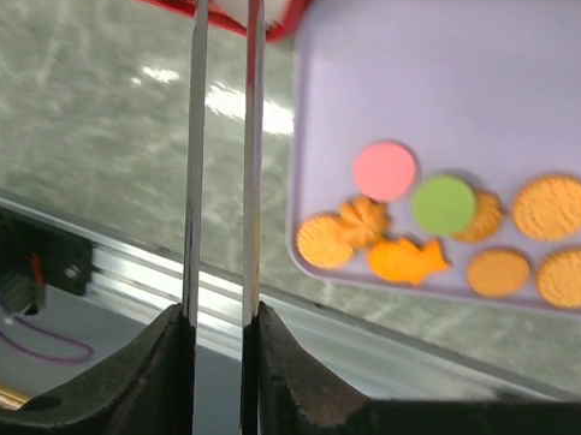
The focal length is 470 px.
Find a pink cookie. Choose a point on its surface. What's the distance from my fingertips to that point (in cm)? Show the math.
Where the fingertips would meet: pixel (219, 317), depth ~ 14.9 cm
Pink cookie: pixel (386, 165), depth ~ 34.9 cm
Ahead = object depth - fingertip depth = 34.9 - 14.9 = 20.0 cm
Right of the fingertips ~ 11.6 cm
Down from the fingertips ~ -8.7 cm
Distance = sqrt(ahead**2 + right**2 + down**2) = sqrt(20.0**2 + 11.6**2 + (-8.7)**2) = 24.7 cm
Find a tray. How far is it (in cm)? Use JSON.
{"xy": [487, 75], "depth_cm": 30.7}
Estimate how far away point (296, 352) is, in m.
0.103
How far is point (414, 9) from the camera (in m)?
0.302
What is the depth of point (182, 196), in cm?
42.2
